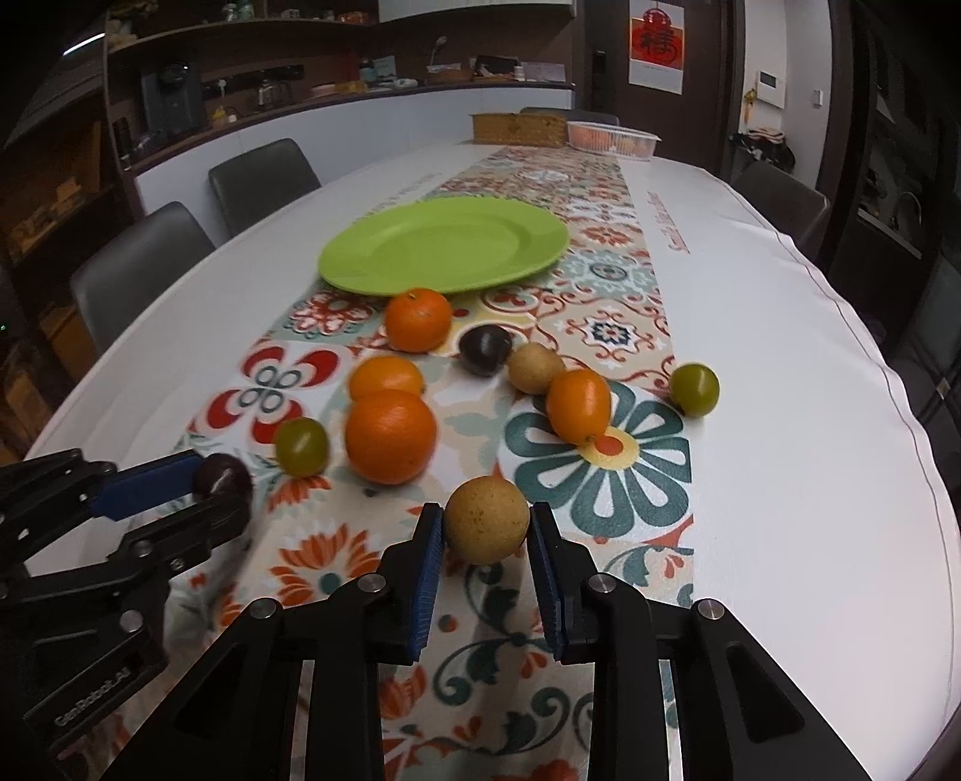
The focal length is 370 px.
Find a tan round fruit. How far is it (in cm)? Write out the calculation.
Position in the image: (488, 513)
Edges: (444, 520), (528, 520)
Span in pixels = 528 - 444 = 84 px
Real span: about 2.6 cm
Depth = focal length * real span / span in pixels = 370 * 2.6 / 84 = 11.5 cm
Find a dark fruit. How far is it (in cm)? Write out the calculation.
Position in the image: (485, 345)
Edges: (471, 372), (495, 325)
Span in pixels = sqrt((495 - 471)^2 + (372 - 325)^2) = 53 px
Real span: about 2.8 cm
Depth = focal length * real span / span in pixels = 370 * 2.8 / 53 = 19.5 cm
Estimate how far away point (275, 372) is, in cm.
21.2
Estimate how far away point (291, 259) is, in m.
0.34
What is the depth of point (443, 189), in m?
0.48
